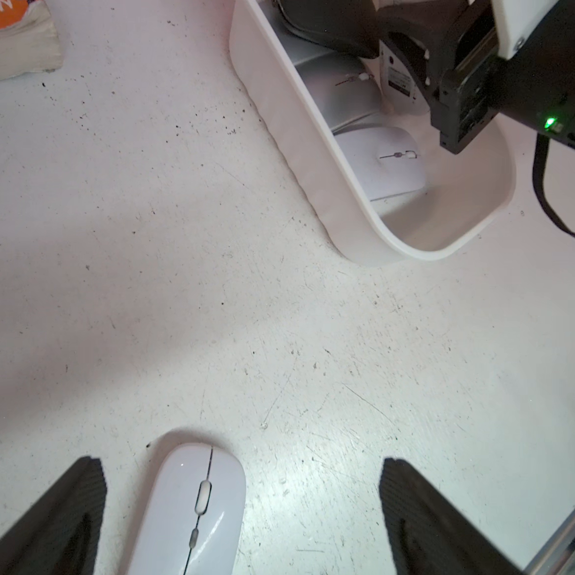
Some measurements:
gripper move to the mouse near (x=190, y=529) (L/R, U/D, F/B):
Left 3 cm, then down 10 cm, then forward 4 cm
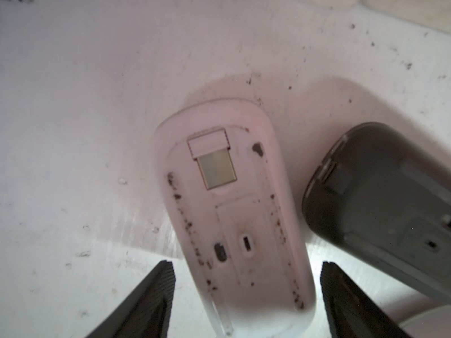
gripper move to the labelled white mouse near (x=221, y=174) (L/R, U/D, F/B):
Left 1 cm, then up 5 cm, then forward 0 cm
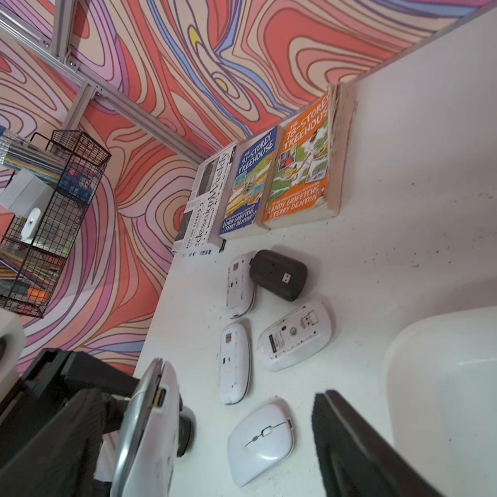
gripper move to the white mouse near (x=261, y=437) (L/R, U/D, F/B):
Right 6 cm, then down 25 cm, then forward 14 cm
